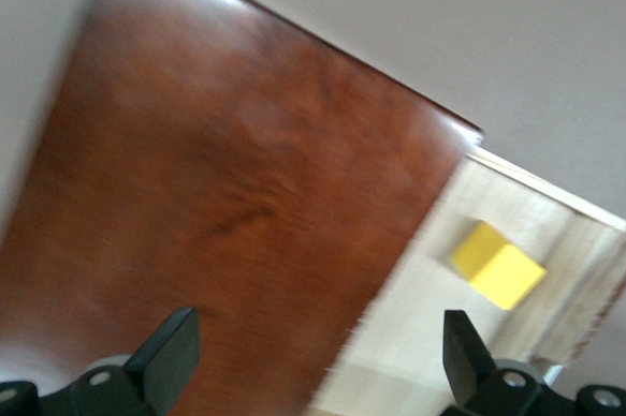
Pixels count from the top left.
offset from gripper axis to the box at x=237, y=180: left 0.062 meters and up 0.048 meters
claw tip to the block at x=498, y=262 distance: 0.234 meters
end effector approach offset of the box at x=237, y=180: 0.117 meters
